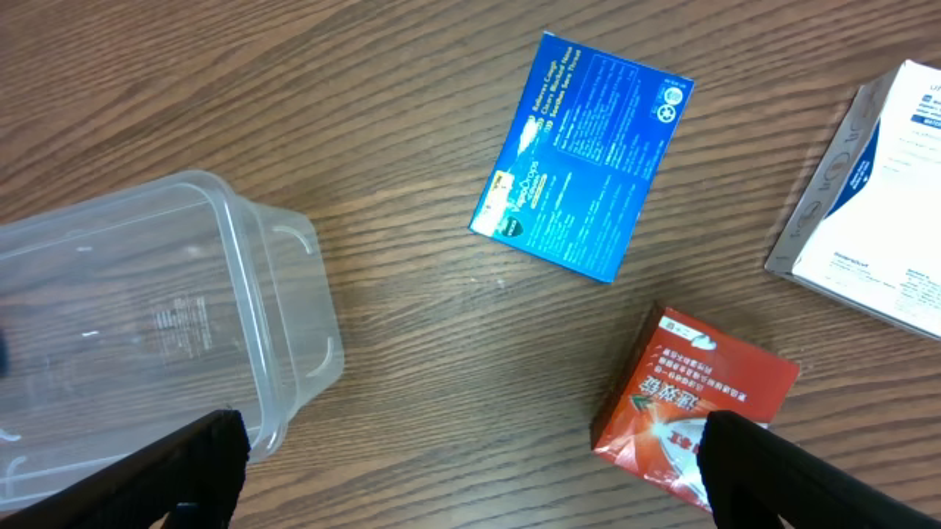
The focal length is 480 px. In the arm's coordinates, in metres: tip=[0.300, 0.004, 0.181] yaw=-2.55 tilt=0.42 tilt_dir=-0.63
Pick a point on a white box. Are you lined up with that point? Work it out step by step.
White box: at (857, 249)
Spot straight below the gripper: (516, 311)
Error right in the image ≈ 0.162 m
Error up in the image ≈ 0.040 m
Image right, in the arm's axes = (cos(yaw), sin(yaw)) = (cos(-2.55), sin(-2.55)) = (-0.830, -0.558)
Image up, in the arm's axes = (-sin(yaw), cos(yaw)) = (0.558, -0.830)
Move = error right · image right + error up · image up = 0.162 · (-0.830, -0.558) + 0.040 · (0.558, -0.830) = (-0.112, -0.124) m
Goal = tip + move = (0.300, 0.004) + (-0.112, -0.124) = (0.188, -0.120) m
Distance to move = √((-0.112)² + (-0.124)²) = 0.167 m
Lined up (within 0.02 m)? 0.167 ≥ 0.02, so no
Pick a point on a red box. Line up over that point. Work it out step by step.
Red box: at (703, 373)
Spot straight below the gripper: (516, 311)
Error right in the image ≈ 0.096 m
Error up in the image ≈ -0.024 m
Image right, in the arm's axes = (cos(yaw), sin(yaw)) = (cos(-2.55), sin(-2.55)) = (-0.830, -0.558)
Image up, in the arm's axes = (-sin(yaw), cos(yaw)) = (0.558, -0.830)
Move = error right · image right + error up · image up = 0.096 · (-0.830, -0.558) + (-0.024) · (0.558, -0.830) = (-0.093, -0.034) m
Goal = tip + move = (0.300, 0.004) + (-0.093, -0.034) = (0.207, -0.030) m
Distance to move = √((-0.093)² + (-0.034)²) = 0.099 m
Lined up to begin with (within 0.02 m)? 0.099 ≥ 0.02, so no
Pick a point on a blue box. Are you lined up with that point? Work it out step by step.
Blue box: at (599, 110)
Spot straight below the gripper: (516, 311)
Error right in the image ≈ 0.043 m
Error up in the image ≈ 0.110 m
Image right, in the arm's axes = (cos(yaw), sin(yaw)) = (cos(-2.55), sin(-2.55)) = (-0.830, -0.558)
Image up, in the arm's axes = (-sin(yaw), cos(yaw)) = (0.558, -0.830)
Move = error right · image right + error up · image up = 0.043 · (-0.830, -0.558) + 0.110 · (0.558, -0.830) = (0.026, -0.115) m
Goal = tip + move = (0.300, 0.004) + (0.026, -0.115) = (0.326, -0.111) m
Distance to move = √(0.026² + (-0.115)²) = 0.118 m
Lined up (within 0.02 m)? 0.118 ≥ 0.02, so no
